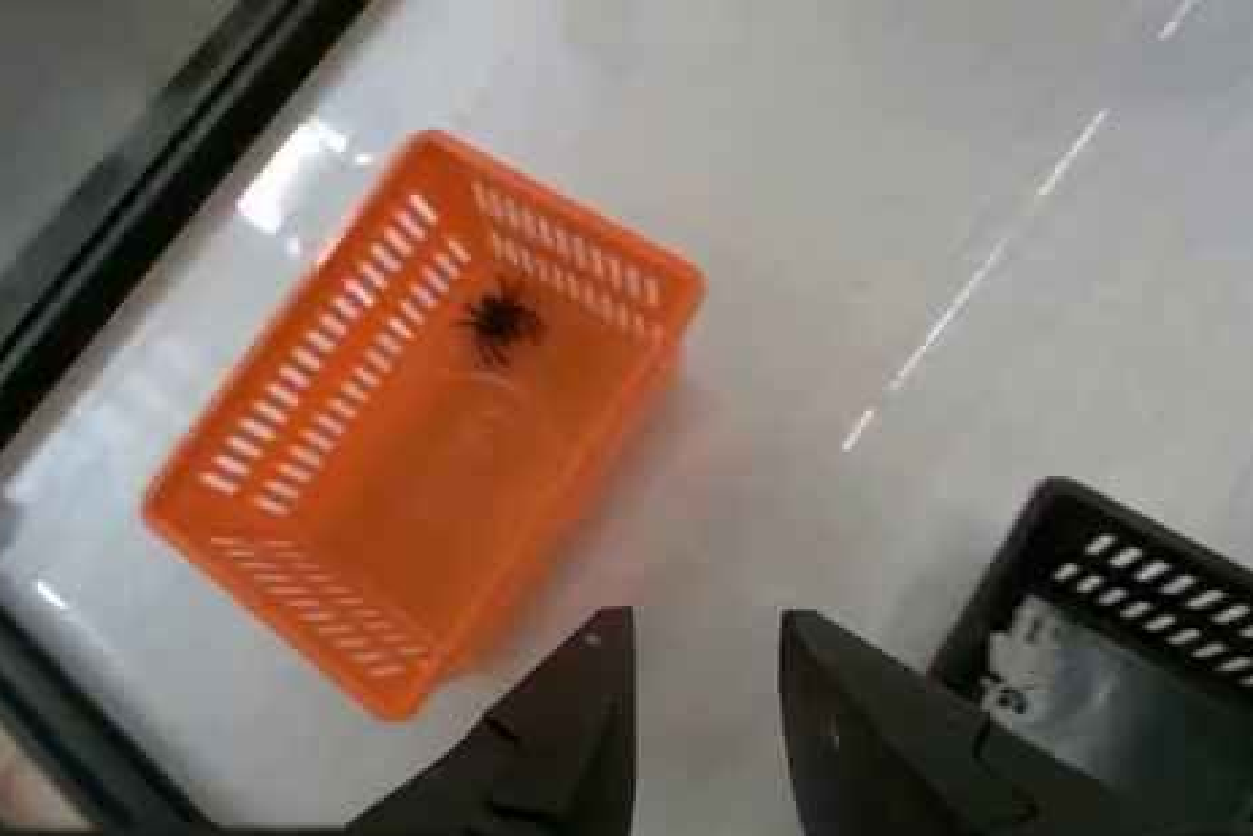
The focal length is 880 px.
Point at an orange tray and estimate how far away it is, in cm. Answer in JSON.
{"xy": [420, 418], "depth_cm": 31.5}
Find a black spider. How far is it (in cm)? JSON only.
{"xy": [502, 323], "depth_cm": 31.4}
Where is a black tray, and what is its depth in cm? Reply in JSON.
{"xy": [1192, 680], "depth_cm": 24.7}
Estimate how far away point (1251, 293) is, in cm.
27.3
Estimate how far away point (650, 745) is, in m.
0.278
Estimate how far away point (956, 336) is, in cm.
28.9
